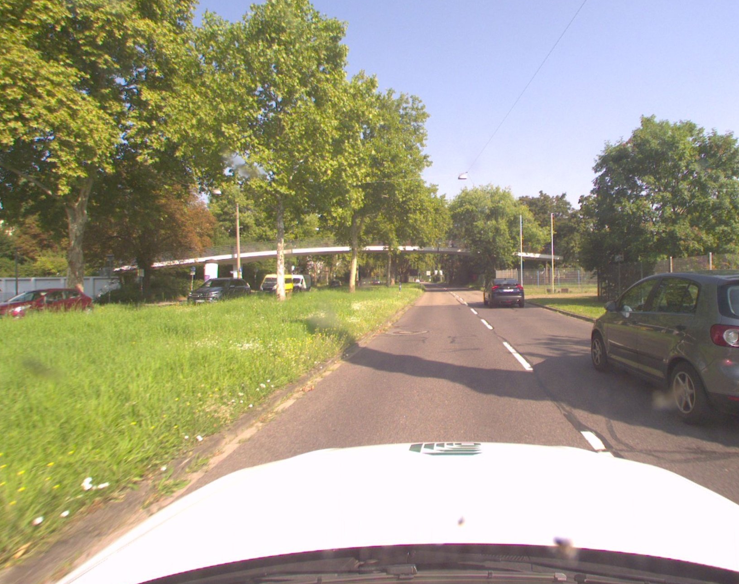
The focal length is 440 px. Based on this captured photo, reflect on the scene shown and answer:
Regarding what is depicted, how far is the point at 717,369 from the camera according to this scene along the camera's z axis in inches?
137

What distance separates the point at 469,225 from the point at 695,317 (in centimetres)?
4767

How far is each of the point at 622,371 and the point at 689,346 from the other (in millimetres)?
2052

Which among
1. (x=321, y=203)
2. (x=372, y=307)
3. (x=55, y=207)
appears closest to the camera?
(x=372, y=307)

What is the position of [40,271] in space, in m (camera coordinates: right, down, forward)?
(-35.17, -2.37, 54.69)

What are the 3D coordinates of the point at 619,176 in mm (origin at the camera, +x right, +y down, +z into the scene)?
(10822, -4903, 17292)

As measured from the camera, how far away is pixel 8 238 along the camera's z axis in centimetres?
7255

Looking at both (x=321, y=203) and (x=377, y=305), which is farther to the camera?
(x=321, y=203)

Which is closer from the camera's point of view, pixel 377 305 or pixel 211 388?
pixel 211 388

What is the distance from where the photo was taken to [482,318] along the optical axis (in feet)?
51.9

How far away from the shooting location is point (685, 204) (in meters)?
16.1

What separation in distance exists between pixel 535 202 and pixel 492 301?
44176mm

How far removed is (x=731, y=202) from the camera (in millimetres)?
15312

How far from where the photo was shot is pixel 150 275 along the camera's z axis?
45179 mm

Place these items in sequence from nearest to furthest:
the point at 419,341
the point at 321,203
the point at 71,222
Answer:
the point at 419,341
the point at 321,203
the point at 71,222

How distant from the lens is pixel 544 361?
293 inches

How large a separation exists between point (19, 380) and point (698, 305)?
6.96 m

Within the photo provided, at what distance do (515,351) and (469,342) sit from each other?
164 centimetres

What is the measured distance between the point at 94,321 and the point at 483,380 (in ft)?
26.5

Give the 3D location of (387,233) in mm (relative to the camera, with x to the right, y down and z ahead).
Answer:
(2130, -5642, 42820)

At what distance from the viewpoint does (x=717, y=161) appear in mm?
16173

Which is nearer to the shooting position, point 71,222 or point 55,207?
point 71,222

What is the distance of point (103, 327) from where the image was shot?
27.3 feet
